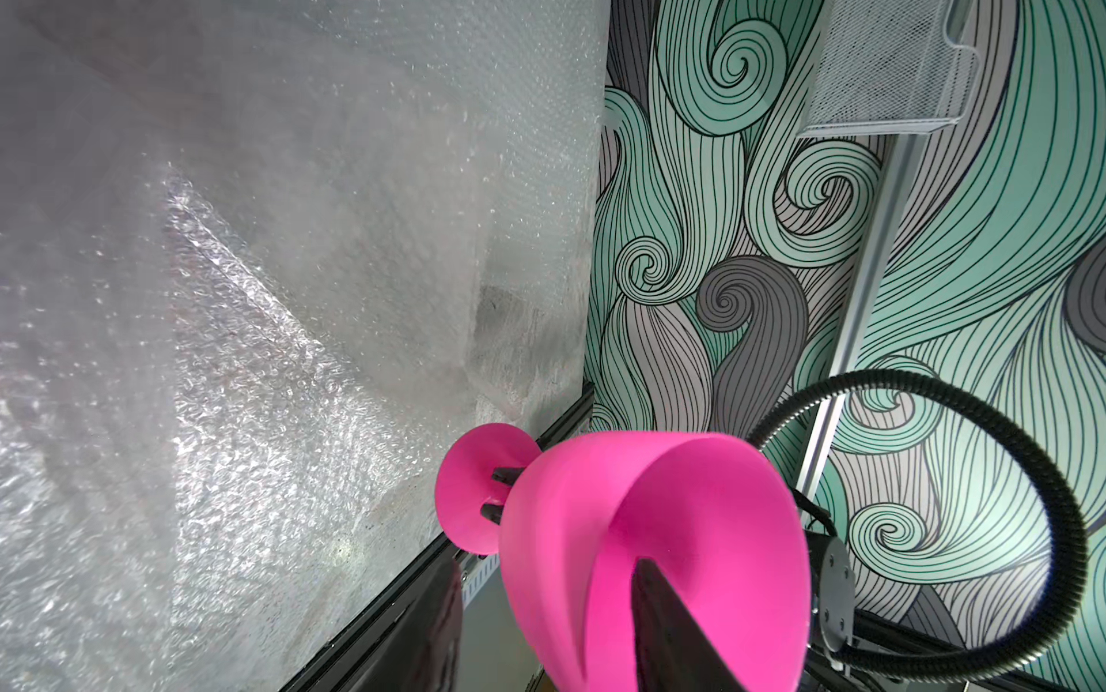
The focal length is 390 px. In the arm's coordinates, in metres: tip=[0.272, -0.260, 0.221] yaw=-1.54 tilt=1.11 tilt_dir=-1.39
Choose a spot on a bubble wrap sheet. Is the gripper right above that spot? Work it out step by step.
Bubble wrap sheet: pixel (297, 185)
Going straight down, the gripper lands at: (156, 396)
Offset right in the picture: about 0.084 m
Offset up in the picture: about 0.090 m
Picture right, in the arm's axes = (cos(yaw), sin(yaw)) = (cos(-1.54), sin(-1.54)) = (0.031, -1.000)
Picture up, in the arm's axes = (-sin(yaw), cos(yaw)) = (1.000, 0.031)
Move = offset right * picture right + offset up * picture up = 0.084 * (0.031, -1.000) + 0.090 * (1.000, 0.031) = (0.093, -0.081) m
Goal = tip + move = (0.272, -0.260) + (0.093, -0.081) = (0.365, -0.341) m
Length of the move = sqrt(0.093^2 + (-0.081)^2) = 0.123 m
Lined up (within 0.02 m)? 0.123 >= 0.02, so no
